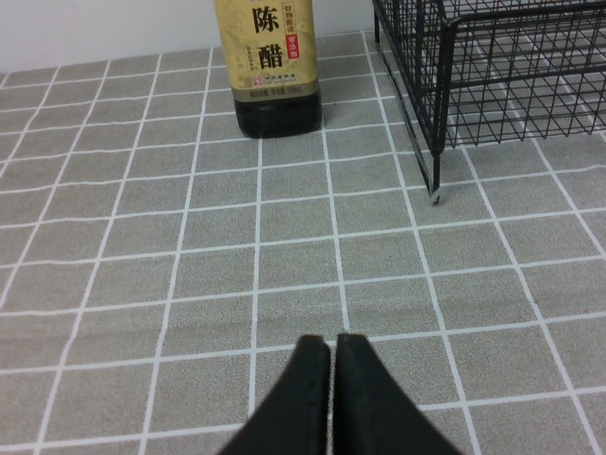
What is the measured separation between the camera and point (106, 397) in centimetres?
27.4

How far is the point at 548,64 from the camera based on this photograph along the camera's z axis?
0.482m

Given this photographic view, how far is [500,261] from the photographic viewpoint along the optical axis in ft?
1.057

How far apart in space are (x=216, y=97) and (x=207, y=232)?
0.585ft

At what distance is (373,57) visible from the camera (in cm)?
53.2

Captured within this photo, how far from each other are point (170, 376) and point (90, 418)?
0.039m

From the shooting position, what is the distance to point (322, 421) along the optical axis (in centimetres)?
9.0

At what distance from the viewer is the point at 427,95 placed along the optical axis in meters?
0.363

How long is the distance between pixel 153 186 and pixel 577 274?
277 mm

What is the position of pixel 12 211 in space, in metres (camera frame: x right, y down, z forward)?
(-0.196, -0.011, 0.393)

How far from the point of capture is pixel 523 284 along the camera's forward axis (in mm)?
308

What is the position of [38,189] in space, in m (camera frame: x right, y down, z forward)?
(-0.186, -0.027, 0.410)

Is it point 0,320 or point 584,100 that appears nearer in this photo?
point 0,320

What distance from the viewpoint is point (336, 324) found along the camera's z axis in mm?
297

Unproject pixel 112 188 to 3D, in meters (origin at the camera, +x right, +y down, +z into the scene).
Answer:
(-0.133, -0.027, 0.404)

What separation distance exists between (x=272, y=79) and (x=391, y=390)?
33.9 centimetres

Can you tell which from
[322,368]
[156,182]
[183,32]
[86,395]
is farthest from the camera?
[183,32]

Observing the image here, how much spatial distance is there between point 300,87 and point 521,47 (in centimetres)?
23.9

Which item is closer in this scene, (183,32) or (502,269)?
(502,269)

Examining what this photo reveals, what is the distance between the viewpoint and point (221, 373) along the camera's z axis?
0.916 feet

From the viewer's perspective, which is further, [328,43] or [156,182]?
[328,43]

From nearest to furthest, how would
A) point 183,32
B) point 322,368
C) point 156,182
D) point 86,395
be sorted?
point 322,368
point 86,395
point 156,182
point 183,32

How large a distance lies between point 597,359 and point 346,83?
313 millimetres
